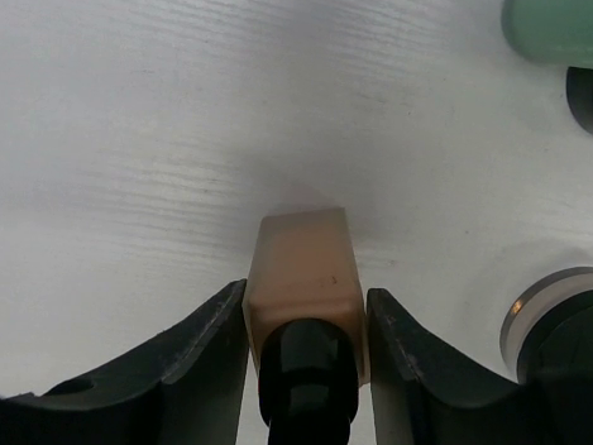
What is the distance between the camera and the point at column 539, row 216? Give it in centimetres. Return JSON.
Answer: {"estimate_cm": 18.5}
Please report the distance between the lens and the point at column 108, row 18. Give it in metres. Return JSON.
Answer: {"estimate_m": 0.161}
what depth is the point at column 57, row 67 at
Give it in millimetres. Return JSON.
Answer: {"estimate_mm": 166}
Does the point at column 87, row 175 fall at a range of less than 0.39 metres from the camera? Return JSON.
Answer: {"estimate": true}
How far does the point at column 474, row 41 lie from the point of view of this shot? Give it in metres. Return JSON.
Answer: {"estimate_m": 0.163}
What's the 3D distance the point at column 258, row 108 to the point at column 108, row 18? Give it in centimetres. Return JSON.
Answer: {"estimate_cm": 5.4}
